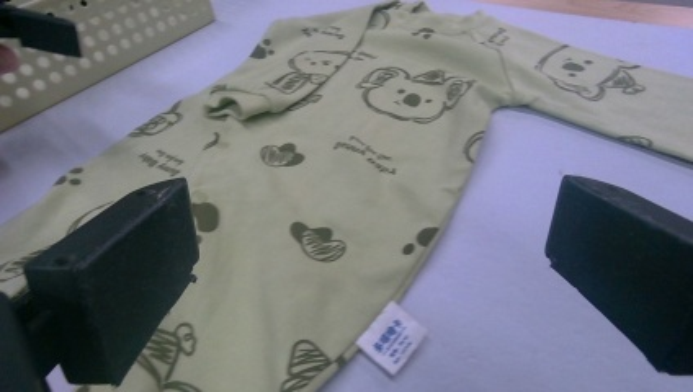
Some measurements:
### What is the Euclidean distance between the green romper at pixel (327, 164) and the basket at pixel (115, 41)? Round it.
29 centimeters

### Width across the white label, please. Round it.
2 centimeters

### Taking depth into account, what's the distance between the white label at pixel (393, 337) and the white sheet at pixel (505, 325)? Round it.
5 centimeters

